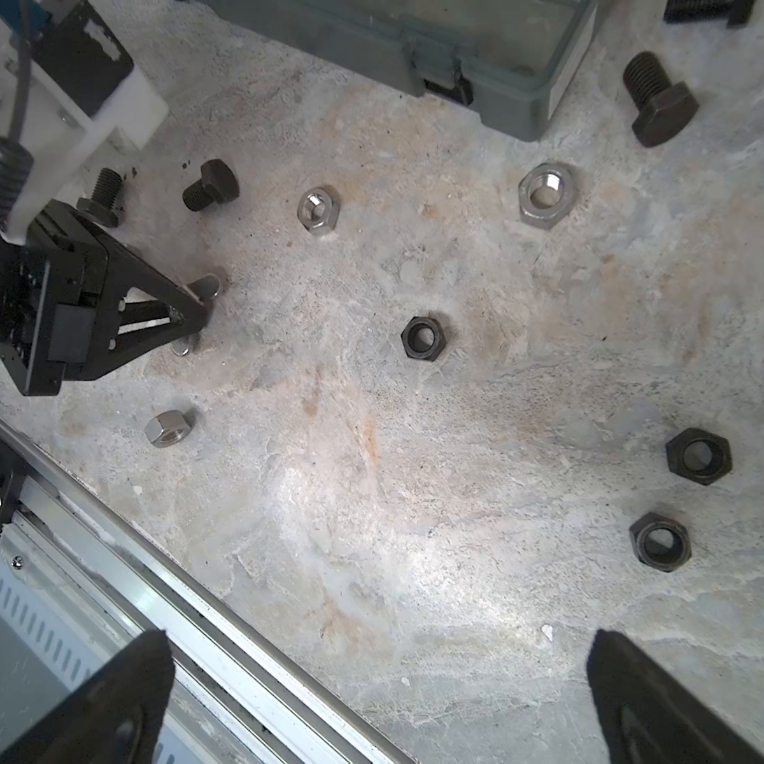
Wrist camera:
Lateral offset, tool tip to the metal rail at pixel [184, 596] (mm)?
127 mm to the left
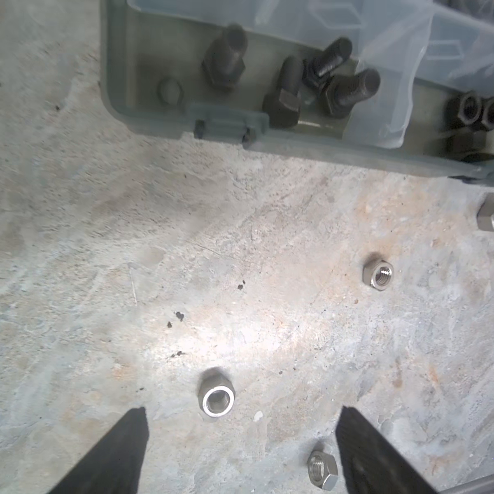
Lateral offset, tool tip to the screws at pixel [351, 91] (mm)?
69 mm to the right
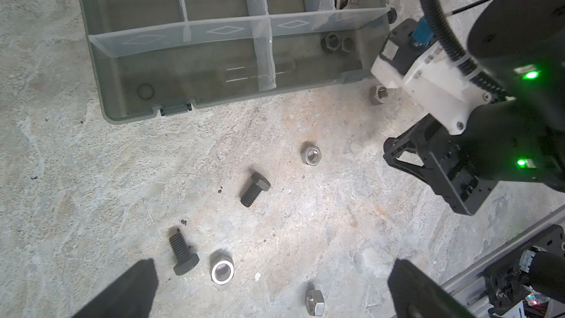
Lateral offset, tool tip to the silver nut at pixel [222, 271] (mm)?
53 mm to the left
